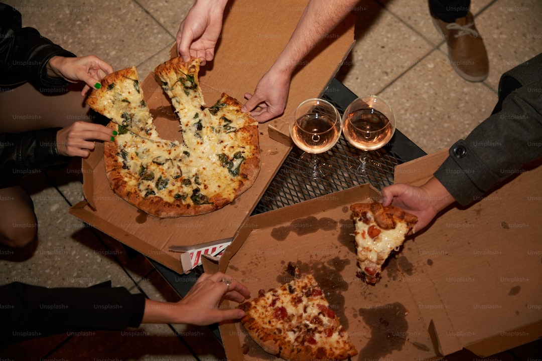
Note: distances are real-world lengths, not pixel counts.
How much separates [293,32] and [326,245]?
118 centimetres

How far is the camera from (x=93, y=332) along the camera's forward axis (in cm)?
305

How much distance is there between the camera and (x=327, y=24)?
2.24m

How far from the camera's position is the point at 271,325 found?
2.12 metres

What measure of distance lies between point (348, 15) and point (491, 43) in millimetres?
1988

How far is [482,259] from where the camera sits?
2.13 meters

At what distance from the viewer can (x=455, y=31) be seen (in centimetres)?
372

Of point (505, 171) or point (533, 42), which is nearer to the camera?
point (505, 171)

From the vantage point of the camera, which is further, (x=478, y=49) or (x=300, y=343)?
(x=478, y=49)

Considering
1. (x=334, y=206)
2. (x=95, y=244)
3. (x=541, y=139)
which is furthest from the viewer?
(x=95, y=244)

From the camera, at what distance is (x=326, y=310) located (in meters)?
2.13

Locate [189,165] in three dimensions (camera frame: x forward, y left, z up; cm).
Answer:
(242, 46, 9)

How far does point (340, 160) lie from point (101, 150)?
4.97ft

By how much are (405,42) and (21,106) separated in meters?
3.12

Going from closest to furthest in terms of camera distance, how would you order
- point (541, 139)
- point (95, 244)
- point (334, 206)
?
1. point (541, 139)
2. point (334, 206)
3. point (95, 244)

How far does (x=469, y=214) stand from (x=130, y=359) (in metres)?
2.44

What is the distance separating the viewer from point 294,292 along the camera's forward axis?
218 centimetres

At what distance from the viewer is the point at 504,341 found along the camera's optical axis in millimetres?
1885

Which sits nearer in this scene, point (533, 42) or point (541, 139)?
point (541, 139)

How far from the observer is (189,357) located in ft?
9.89

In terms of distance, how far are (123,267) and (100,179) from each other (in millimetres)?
1073

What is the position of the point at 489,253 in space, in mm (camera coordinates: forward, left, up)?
(2135, -1099, -368)

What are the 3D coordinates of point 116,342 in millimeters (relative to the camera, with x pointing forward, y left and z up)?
(3029, 1107, -1158)
